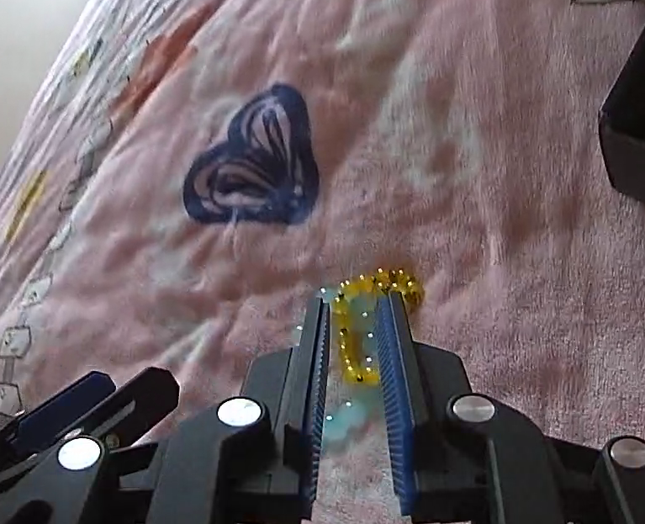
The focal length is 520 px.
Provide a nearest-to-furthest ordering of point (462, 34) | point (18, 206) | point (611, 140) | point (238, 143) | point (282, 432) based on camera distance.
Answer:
point (282, 432) < point (611, 140) < point (462, 34) < point (238, 143) < point (18, 206)

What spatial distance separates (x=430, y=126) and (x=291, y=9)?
8.01 inches

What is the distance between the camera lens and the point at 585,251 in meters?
0.182

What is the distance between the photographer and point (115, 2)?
81.0 centimetres

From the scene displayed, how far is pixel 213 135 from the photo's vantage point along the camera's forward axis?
37.6 cm

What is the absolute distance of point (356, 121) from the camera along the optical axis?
29.1cm

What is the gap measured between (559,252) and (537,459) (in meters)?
0.139

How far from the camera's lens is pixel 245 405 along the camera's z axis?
8.3 centimetres

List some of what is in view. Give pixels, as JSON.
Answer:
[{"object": "yellow beaded bracelet", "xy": [358, 341]}, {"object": "pale turquoise beaded bracelet", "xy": [344, 420]}]

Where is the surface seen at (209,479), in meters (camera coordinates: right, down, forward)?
(-0.016, 0.031, 0.067)

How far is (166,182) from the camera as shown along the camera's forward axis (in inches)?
15.51

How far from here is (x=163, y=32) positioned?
0.551 meters

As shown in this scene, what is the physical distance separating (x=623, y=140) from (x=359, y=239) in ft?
0.485

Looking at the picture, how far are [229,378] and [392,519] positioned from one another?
0.127 meters

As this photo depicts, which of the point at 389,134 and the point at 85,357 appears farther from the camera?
the point at 85,357

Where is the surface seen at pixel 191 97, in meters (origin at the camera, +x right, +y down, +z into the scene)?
(-0.116, -0.140, 0.424)

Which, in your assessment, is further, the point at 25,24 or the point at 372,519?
the point at 25,24

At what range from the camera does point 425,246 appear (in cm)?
23.5
